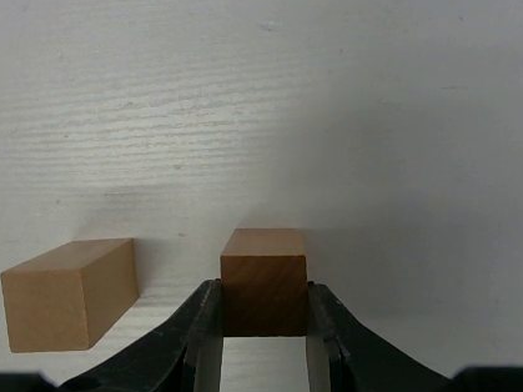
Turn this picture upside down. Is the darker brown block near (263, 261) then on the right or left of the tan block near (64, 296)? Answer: left
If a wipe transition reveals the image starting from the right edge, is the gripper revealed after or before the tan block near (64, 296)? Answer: before
